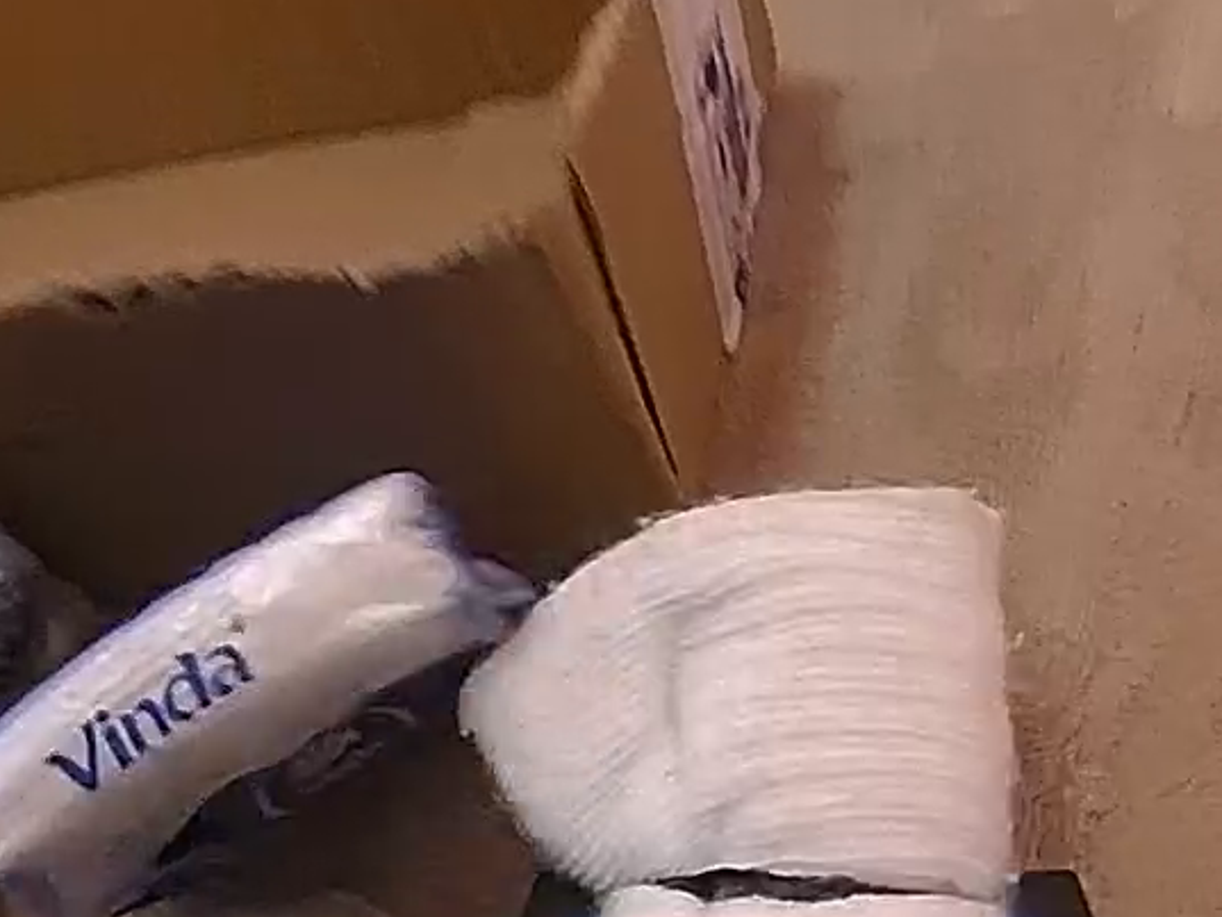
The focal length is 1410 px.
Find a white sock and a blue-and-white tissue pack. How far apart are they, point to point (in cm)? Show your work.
White sock: pixel (768, 681), depth ≈ 11.4 cm
Blue-and-white tissue pack: pixel (274, 670), depth ≈ 10.9 cm
Difference across the image ≈ 4.0 cm
Depth difference = 11.4 − 10.9 = 0.5 cm
Distance = √(difference across the image² + depth difference²) = √(4.0² + 0.5²) = 4.0 cm
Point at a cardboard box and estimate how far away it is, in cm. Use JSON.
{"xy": [285, 167], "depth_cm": 26.2}
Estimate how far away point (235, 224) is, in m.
0.255
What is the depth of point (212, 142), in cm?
26.6
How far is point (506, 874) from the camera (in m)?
0.166
